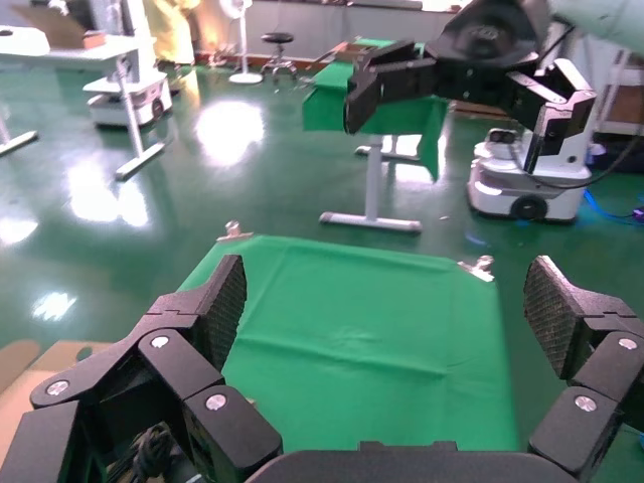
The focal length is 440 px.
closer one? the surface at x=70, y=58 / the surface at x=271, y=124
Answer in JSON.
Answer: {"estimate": "surface at x=70, y=58"}
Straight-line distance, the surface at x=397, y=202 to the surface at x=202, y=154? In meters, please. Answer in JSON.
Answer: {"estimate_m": 1.40}
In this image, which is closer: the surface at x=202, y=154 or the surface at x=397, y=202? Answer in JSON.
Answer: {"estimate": "surface at x=397, y=202"}
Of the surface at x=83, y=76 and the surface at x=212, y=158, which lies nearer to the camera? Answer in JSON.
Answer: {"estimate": "surface at x=212, y=158"}
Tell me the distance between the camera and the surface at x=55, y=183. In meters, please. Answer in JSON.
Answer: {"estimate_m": 2.66}
